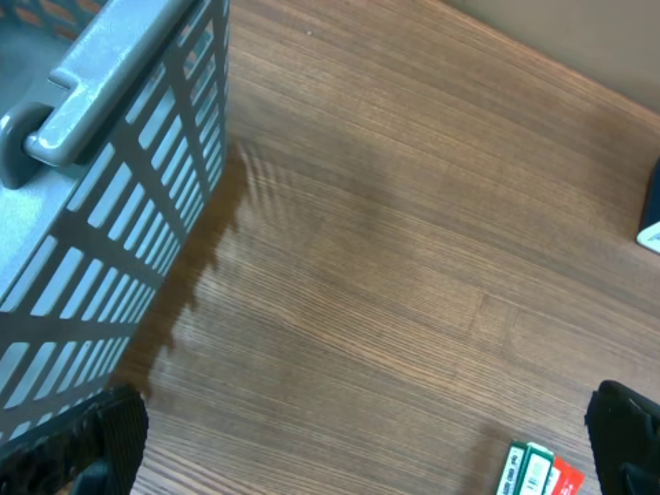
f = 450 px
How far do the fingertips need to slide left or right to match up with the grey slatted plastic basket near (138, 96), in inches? Left: 2.9in
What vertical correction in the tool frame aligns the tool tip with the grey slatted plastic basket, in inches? Up: 2.1in
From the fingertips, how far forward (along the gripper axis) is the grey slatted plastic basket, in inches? 3.2in
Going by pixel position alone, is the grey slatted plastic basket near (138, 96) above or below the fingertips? Above
